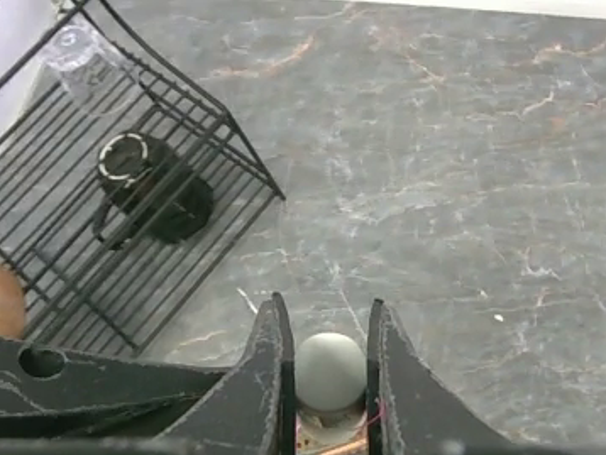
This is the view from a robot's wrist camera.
How far does the grey round-topped cap @ (329, 369) lie from the point of view of this shot (cm)?
Approximately 13.3 centimetres.

How far does the spot at pixel (193, 286) lie from the point of view of this shot (cm)?
Approximately 68.5 centimetres.

How far does the spot at pixel (334, 400) lie from the point of view of this shot (cm)?
Approximately 13.1 centimetres.

How far does the spot at pixel (435, 171) lie from the point of view of this shot (cm)?
Approximately 67.2 centimetres.

How far does the spot at pixel (605, 344) lie from the point of view of this shot (cm)?
Approximately 56.6 centimetres.

How far does the spot at pixel (339, 88) lie from the point of view of this shot (cm)?
Approximately 74.1 centimetres.

What distance separates the spot at pixel (579, 229) from the camera (cm)?
Looks like 61.2 centimetres.

How far into the scene is the spot at pixel (327, 383), counting from the camera (cm)?
Looks like 13.2 centimetres.

